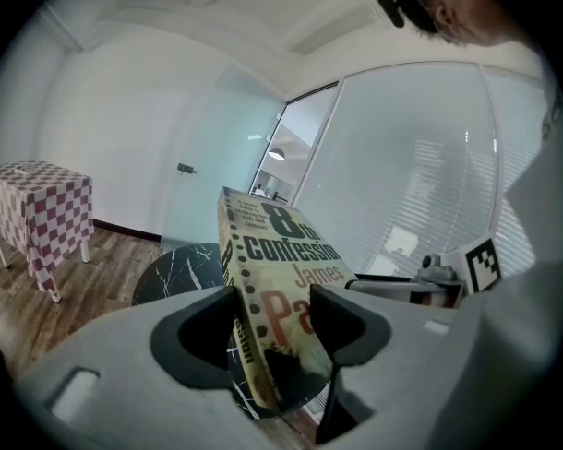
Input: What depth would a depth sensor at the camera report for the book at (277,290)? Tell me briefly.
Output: The range from the camera to the book at (277,290) is 10.4 centimetres.
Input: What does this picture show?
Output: A gripper with black fingers is holding a thick paperback book upright in a room with pale walls and glass panels.
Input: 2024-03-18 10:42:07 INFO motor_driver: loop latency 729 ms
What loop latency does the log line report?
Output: 729 ms
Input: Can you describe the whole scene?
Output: A wide-angle view shows a gripper holding a James Patterson paperback above a round black surface with white veins. On the left, a table with a red and white checkered cloth stands on a wood-look floor. Behind are a white wall, a frosted door and large glass panels with blinds, and part of a person shows at the upper right.
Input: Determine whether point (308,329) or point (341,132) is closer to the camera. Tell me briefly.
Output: Comparing how far point (308,329) and point (341,132) are from the camera, the nearer is point (308,329).
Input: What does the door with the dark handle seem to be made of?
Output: It seems to be made of frosted glass.
